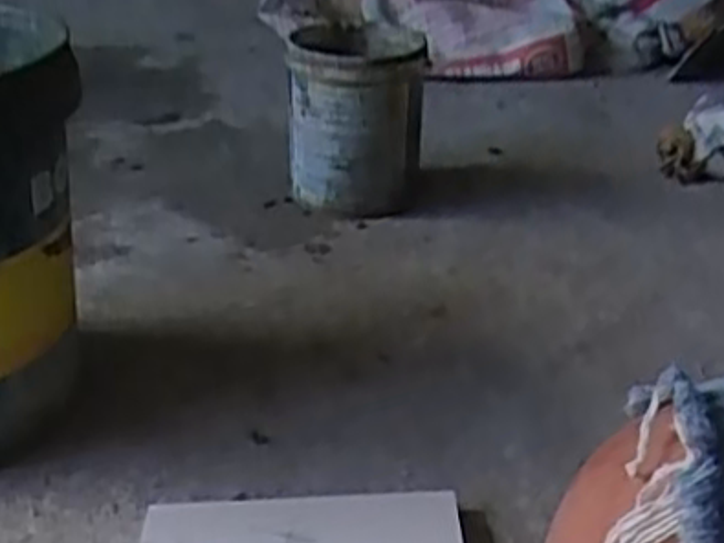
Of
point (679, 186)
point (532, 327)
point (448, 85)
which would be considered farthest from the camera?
point (448, 85)

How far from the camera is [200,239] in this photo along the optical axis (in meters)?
1.214

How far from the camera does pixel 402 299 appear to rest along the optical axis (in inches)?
43.57

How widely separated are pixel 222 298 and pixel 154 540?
1.159ft

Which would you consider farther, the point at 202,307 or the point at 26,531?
the point at 202,307

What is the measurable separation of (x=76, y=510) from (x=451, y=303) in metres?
0.452

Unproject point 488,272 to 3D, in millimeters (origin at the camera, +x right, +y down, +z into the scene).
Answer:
(137, 1, 1167)

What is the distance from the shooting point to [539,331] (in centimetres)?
106.6

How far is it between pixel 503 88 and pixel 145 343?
2.793ft

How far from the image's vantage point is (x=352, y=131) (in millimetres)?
1226

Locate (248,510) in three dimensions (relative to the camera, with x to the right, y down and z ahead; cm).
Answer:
(-8.6, 18.2, 81.7)

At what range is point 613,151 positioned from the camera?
1.519 meters

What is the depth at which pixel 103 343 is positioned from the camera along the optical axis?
954 millimetres

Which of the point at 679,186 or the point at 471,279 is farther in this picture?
the point at 679,186

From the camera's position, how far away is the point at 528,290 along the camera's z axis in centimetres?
114.1

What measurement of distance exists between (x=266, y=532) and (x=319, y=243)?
0.454 metres

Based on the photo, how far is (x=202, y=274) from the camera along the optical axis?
114.0cm

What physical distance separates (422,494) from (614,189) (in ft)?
2.232

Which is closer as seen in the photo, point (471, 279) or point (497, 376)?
point (497, 376)

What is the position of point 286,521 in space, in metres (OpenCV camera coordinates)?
(-0.056, 0.187, 0.801)

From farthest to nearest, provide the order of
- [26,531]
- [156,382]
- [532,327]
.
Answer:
1. [532,327]
2. [156,382]
3. [26,531]

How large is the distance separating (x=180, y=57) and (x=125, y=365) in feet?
3.006

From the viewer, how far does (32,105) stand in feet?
2.371
